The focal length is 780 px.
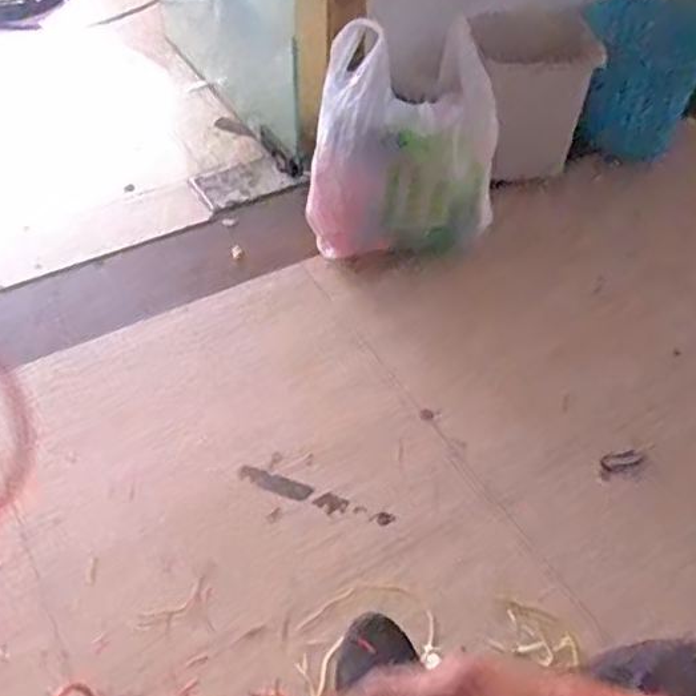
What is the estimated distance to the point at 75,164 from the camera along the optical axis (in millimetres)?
1683

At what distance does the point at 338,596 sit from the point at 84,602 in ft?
1.053

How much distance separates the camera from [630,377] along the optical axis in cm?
140.6

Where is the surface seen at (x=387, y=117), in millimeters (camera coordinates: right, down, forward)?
(67, -385, 1281)

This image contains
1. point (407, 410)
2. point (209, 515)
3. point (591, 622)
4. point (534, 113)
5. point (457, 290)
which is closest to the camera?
point (591, 622)

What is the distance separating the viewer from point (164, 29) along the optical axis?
2.163 meters

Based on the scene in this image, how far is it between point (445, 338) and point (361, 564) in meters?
0.440

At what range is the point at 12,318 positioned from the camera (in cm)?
137.6

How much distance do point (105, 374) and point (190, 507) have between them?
0.951 feet

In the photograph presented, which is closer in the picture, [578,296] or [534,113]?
[578,296]

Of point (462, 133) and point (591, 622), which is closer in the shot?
point (591, 622)

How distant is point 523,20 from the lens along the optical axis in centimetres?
154.3

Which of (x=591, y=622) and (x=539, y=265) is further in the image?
(x=539, y=265)

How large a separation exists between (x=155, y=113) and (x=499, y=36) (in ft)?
2.687

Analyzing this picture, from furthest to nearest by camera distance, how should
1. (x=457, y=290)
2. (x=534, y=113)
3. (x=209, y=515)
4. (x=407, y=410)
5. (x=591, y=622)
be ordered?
(x=534, y=113) > (x=457, y=290) > (x=407, y=410) > (x=209, y=515) > (x=591, y=622)

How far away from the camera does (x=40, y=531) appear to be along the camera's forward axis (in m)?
1.050

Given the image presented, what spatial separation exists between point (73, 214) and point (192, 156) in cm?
28.7

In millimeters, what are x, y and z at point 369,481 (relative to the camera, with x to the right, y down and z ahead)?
(31, 189, 1121)

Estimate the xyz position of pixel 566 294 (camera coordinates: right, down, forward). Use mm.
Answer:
(404, -99, 1432)

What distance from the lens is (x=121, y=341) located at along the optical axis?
130.2cm

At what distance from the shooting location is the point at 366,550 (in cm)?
105.5

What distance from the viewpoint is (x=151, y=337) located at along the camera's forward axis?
1.316 metres

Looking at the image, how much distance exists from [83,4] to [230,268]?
1.232 m
